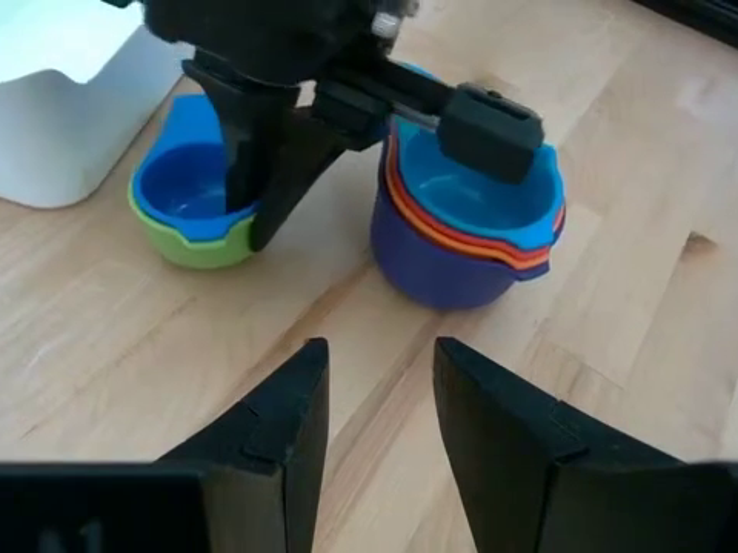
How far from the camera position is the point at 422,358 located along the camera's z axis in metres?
0.235

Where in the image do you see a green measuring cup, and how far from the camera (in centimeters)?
(188,243), 20.5 centimeters

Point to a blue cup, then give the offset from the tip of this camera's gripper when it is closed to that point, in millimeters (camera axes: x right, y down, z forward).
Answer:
(183, 183), offset (-97, -67, 136)

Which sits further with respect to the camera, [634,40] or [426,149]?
[634,40]

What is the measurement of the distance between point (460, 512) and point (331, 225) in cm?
15.2

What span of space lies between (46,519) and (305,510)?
0.046 metres

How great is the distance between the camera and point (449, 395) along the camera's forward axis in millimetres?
94

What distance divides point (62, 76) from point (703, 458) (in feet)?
1.065

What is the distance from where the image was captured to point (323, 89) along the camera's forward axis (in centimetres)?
17.5

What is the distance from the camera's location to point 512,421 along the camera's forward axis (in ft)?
0.227

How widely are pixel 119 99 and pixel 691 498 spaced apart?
269 millimetres

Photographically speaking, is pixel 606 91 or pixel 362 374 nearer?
pixel 362 374

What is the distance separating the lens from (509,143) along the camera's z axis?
163 mm

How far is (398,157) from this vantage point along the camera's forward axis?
0.704 ft

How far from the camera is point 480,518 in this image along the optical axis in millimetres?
82

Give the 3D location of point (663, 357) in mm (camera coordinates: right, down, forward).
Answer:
(150, 41, 262)

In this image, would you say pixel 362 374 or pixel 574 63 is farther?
pixel 574 63

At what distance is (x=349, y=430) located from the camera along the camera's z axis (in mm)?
210

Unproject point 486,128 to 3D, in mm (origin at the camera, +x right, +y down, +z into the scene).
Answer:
(37, -48, 162)
